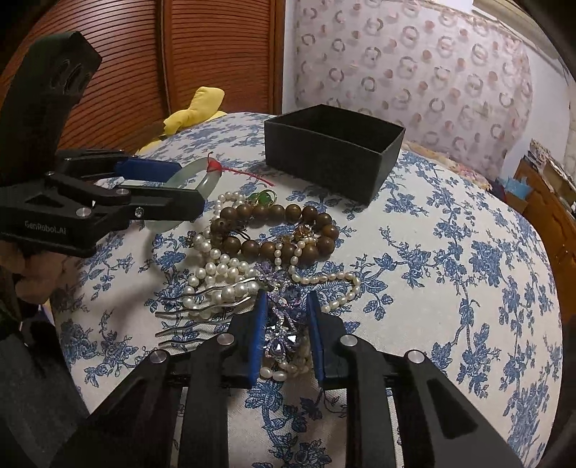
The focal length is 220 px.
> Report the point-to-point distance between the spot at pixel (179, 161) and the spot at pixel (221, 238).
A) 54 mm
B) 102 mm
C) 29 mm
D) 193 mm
D
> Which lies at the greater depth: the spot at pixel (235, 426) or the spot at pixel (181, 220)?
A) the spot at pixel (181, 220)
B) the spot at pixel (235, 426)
A
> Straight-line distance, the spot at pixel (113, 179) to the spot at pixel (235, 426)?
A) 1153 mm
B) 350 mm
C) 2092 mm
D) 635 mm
B
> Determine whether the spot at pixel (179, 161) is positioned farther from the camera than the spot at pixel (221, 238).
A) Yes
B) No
A
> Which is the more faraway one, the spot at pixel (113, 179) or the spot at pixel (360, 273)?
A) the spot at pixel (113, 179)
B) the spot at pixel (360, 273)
A
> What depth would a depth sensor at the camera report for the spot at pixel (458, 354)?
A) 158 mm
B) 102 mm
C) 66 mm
B
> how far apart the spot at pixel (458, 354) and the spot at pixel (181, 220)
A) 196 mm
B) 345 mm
A
